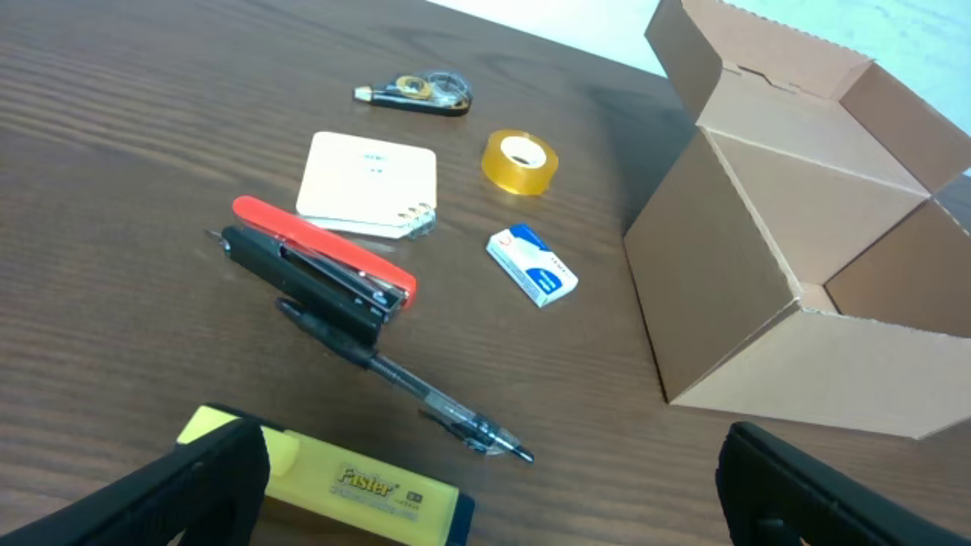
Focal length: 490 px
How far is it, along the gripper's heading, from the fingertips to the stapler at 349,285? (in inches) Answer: 6 in
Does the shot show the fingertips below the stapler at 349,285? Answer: yes
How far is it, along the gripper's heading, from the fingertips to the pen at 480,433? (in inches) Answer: 4 in
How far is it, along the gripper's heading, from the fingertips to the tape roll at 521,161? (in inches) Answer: 11 in
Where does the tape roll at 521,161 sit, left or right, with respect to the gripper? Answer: right
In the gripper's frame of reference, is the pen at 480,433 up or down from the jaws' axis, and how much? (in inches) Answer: 4 in down
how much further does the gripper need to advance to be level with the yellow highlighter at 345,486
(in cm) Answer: 6 cm
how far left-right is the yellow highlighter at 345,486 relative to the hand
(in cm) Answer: 6 cm to the left
